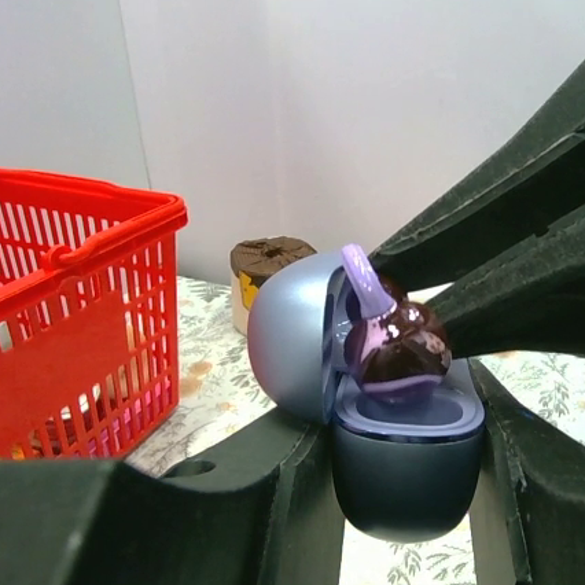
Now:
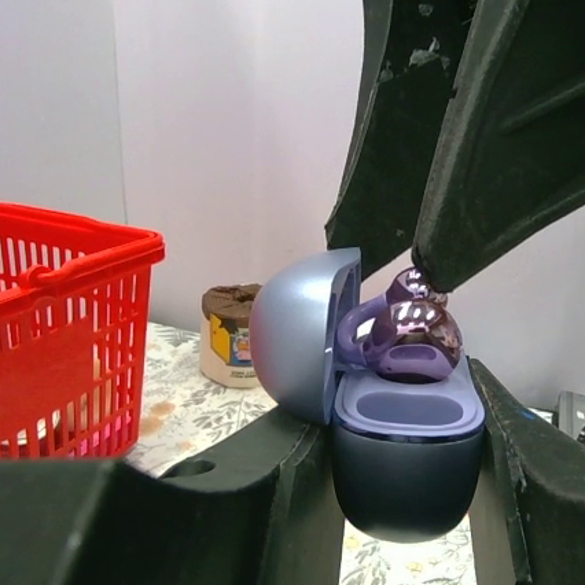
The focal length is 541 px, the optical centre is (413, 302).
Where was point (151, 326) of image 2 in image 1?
[183, 282]
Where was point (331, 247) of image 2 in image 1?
moved
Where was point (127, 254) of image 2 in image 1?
[148, 223]
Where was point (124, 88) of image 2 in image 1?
[130, 32]
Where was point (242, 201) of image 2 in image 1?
[263, 149]
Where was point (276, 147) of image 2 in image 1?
[295, 89]
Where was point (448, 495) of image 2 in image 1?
on the gripper
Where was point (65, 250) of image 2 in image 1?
[87, 217]
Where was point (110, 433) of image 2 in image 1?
[151, 399]
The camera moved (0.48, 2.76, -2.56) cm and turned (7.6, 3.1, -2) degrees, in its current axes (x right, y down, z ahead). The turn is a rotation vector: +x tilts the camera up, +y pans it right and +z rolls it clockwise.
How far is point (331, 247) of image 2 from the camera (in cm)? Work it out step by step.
Match in image 1: it moved, so can't triangulate
Depth: about 14.1 cm
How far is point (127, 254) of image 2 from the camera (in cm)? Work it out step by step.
Match in image 1: (148, 223)
Lens distortion: small
Without the rotation = (148, 223) rotated by (-7.6, -3.1, 2) degrees = (116, 284)
Disparity in y = 284 - 254 = 30 px
Pixels from centre = 284 - 302 = -18 px
Depth = (focal length * move down - pixels from centre * move ahead) / disparity = (541 * 2.76 - (-18) * (-2.56)) / 30 = (1493.16 - 46.08) / 30 = 1447.08 / 30 = 48.2 cm
